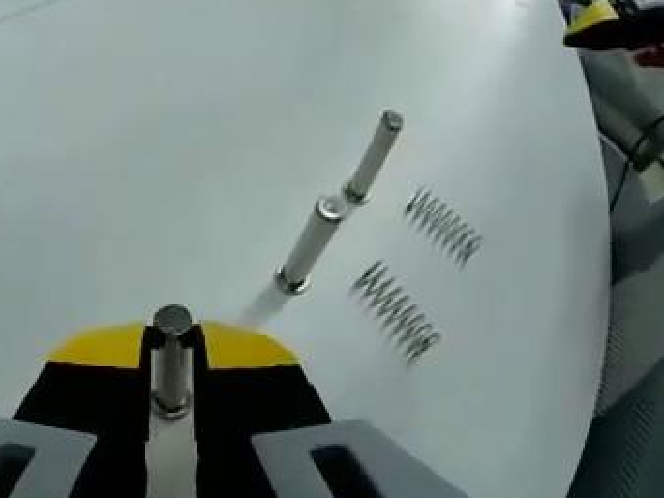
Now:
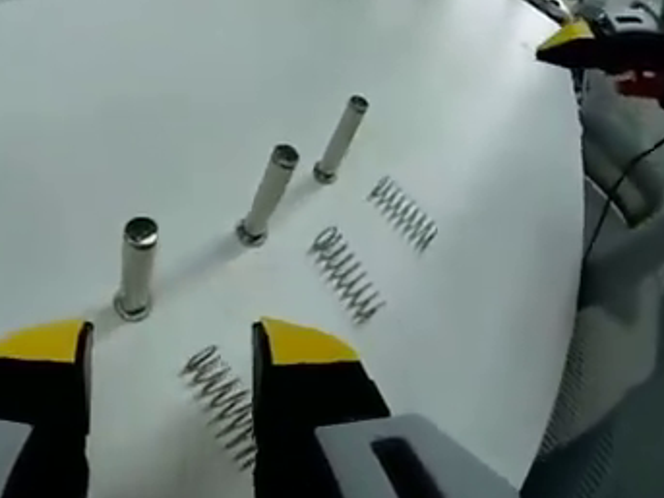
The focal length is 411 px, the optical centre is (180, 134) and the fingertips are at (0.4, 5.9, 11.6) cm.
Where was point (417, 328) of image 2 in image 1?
[465, 350]
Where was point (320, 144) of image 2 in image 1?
[344, 157]
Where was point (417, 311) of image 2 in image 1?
[463, 330]
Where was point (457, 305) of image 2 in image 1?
[503, 315]
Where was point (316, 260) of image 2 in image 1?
[362, 296]
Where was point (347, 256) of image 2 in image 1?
[395, 288]
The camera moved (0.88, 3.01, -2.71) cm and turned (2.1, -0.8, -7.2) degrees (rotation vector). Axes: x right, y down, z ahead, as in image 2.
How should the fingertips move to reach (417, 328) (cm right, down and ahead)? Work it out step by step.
Same point in image 1: (465, 350)
Lens distortion: too large to triangulate
Depth ≈ 16.9 cm
Right of the camera ≈ 12.3 cm
Down from the camera ≈ 10.0 cm
From the fingertips = (right, down, depth) − fingertips = (12.3, 10.0, 16.9) − (0.4, 5.9, 11.6) = (11.9, 4.1, 5.3) cm
Between the fingers? no
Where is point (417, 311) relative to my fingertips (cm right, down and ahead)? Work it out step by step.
Same point in image 1: (463, 330)
Lens distortion: too large to triangulate
Depth ≈ 17.8 cm
Right of the camera ≈ 12.7 cm
Down from the camera ≈ 9.4 cm
From the fingertips = (right, down, depth) − fingertips = (12.7, 9.4, 17.8) − (0.4, 5.9, 11.6) = (12.3, 3.5, 6.2) cm
Between the fingers? no
